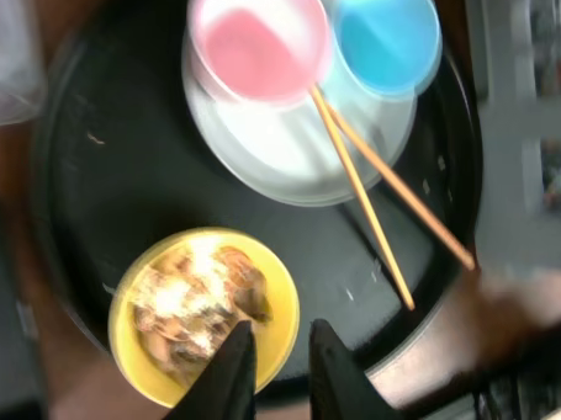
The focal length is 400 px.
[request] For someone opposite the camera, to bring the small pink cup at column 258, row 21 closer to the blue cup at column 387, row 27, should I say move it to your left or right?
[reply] Left.
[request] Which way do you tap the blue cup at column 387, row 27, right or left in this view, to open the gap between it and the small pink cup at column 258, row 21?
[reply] Right.
